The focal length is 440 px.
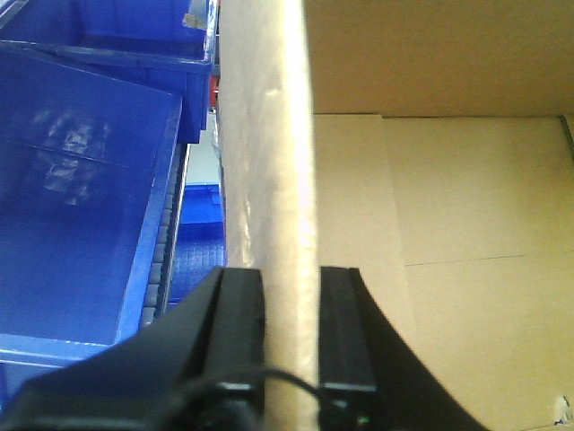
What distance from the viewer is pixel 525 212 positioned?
377mm

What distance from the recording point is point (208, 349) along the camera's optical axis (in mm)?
85

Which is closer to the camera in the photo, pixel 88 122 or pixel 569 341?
pixel 569 341

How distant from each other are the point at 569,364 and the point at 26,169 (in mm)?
753

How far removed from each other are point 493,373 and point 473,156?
175 mm

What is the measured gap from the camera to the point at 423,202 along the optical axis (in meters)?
0.364

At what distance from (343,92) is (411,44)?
66 mm

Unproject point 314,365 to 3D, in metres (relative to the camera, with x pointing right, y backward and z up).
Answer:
(0.007, -0.082, -0.031)

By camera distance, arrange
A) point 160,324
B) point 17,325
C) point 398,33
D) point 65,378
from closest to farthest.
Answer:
point 65,378, point 160,324, point 398,33, point 17,325

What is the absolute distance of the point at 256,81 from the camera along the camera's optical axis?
12.0 centimetres

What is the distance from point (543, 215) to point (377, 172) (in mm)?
149

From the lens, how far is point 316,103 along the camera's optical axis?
1.157ft

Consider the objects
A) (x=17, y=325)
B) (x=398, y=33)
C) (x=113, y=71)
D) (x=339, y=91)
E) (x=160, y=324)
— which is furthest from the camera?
(x=113, y=71)

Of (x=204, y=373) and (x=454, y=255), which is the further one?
(x=454, y=255)

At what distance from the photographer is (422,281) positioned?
0.343 metres

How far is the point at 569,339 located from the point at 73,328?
50.5 cm

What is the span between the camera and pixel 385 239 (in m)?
0.344

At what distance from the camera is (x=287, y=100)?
0.322ft

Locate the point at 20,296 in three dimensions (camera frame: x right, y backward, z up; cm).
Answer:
(-31.4, -54.7, -12.3)

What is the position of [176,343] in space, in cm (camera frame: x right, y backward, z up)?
(-1.8, -7.8, -2.6)

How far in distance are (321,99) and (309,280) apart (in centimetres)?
27.2

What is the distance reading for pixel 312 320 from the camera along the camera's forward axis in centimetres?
9.0
